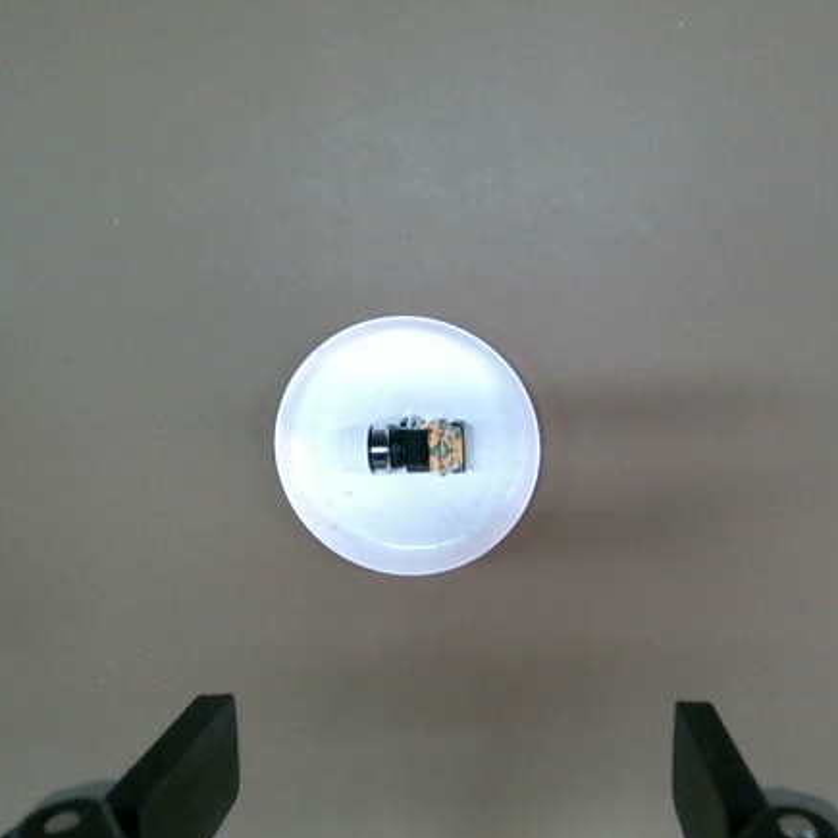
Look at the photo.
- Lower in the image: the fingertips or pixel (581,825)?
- Pixel (581,825)
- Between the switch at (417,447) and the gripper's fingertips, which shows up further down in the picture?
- The gripper's fingertips
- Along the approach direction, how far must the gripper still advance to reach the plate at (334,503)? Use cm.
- 37.9 centimeters
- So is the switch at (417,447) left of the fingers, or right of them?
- Left
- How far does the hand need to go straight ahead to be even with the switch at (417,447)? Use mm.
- 347 millimeters
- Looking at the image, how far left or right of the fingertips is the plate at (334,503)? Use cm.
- 11.4 centimeters to the left
